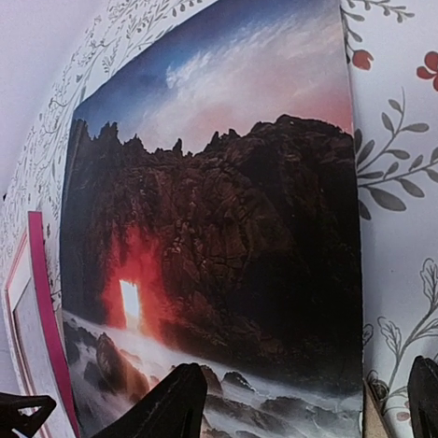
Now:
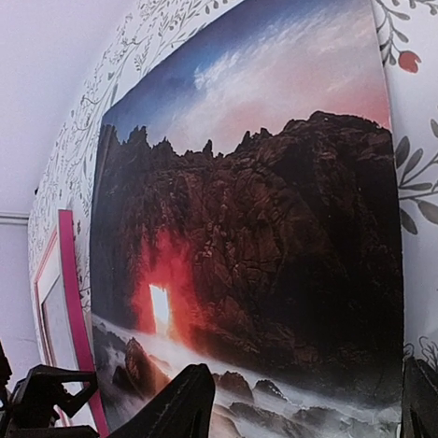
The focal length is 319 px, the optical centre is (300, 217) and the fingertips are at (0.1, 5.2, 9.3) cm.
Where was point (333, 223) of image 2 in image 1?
[297, 222]
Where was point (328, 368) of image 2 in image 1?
[292, 359]
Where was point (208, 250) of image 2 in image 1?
[177, 246]
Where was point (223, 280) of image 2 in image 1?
[191, 276]
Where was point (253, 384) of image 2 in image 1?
[221, 376]
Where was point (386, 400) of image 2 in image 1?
[347, 389]
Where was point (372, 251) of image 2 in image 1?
[332, 249]
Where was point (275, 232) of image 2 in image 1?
[242, 229]
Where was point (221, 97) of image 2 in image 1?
[192, 97]
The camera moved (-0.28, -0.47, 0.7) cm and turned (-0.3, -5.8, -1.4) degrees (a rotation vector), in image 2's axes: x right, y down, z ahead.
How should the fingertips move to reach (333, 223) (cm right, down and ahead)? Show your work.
Same point in image 1: (297, 222)
Lens distortion: small
Corrected for the turn = (297, 222) rotated by (0.3, 5.8, 1.4) degrees = (329, 221)
Disparity in x = 329 - 333 = -4 px, too small to triangulate
Estimated depth ≈ 11.5 cm
Right of the camera = (x - centre x) × depth / focal length = (333 - 300) × 11.5 / 319 = 1.2 cm
Down from the camera = (y - centre y) × depth / focal length = (223 - 217) × 11.5 / 319 = 0.2 cm
Offset = (right, down, depth) - fingertips = (1.2, 0.2, 11.5) - (0.1, 5.2, 9.3) = (1.1, -5.0, 2.2) cm
Would the fingertips close on that exact spot? no
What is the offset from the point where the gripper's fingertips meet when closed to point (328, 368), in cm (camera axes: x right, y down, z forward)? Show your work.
Same point in image 1: (292, 359)
Lens distortion: too large to triangulate
Estimated depth ≈ 11.1 cm
Right of the camera ≈ 1.0 cm
Down from the camera ≈ 5.7 cm
Offset = (right, down, depth) - fingertips = (1.0, 5.7, 11.1) - (0.1, 5.2, 9.3) = (0.9, 0.5, 1.8) cm
Would the fingertips close on that exact spot? maybe
